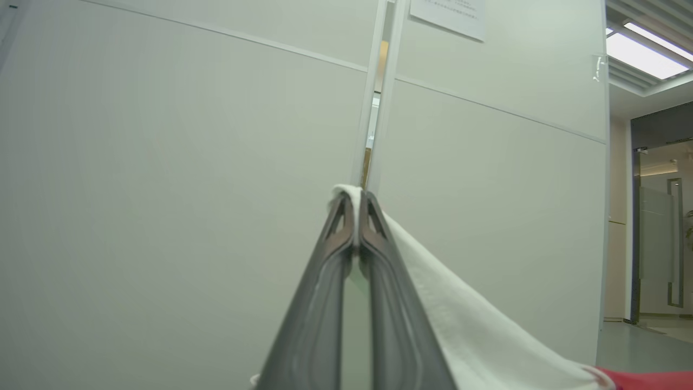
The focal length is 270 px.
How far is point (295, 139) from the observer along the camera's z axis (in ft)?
1.814

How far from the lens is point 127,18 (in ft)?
1.639

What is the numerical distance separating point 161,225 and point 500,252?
2.473ft

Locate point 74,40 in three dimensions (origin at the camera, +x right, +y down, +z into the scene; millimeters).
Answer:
(-524, -279, 476)

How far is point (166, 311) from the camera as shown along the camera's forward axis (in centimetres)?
48.6

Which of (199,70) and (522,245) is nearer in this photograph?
(199,70)

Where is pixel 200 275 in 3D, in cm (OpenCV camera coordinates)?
(-28.1, 17.6, 50.1)

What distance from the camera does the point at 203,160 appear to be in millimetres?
515

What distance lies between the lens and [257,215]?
529 mm

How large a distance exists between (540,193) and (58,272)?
1073mm

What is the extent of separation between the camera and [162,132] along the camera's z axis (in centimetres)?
50.4

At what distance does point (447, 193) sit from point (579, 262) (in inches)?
17.49

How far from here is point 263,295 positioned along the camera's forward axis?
52.3cm

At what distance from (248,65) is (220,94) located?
3.28 inches

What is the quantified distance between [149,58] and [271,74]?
238mm

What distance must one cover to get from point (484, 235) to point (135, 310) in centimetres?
75.7

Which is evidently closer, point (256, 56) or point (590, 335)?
point (256, 56)

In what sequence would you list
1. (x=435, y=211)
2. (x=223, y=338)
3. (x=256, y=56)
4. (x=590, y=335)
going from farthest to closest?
(x=590, y=335) → (x=435, y=211) → (x=256, y=56) → (x=223, y=338)

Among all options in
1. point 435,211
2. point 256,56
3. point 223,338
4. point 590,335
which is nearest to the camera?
point 223,338

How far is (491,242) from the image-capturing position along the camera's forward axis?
2.095 ft

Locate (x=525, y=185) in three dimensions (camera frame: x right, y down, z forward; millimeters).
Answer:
(465, 1, 674)

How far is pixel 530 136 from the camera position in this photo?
0.689 meters

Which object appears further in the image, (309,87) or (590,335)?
(590,335)
